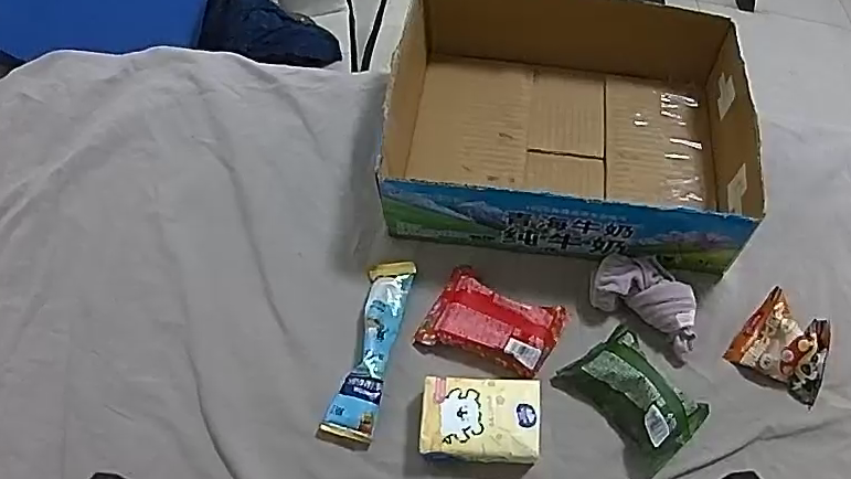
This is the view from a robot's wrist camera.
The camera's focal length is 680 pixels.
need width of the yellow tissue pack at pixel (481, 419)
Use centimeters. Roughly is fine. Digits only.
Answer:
6
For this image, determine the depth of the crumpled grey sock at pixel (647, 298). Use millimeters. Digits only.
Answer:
475
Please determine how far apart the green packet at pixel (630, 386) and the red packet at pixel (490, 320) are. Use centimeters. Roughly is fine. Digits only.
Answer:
11
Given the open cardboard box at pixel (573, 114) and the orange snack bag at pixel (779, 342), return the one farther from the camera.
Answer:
open cardboard box
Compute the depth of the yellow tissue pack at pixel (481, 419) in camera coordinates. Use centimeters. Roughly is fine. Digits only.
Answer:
43
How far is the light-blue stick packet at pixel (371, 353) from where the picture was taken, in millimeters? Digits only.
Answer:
466
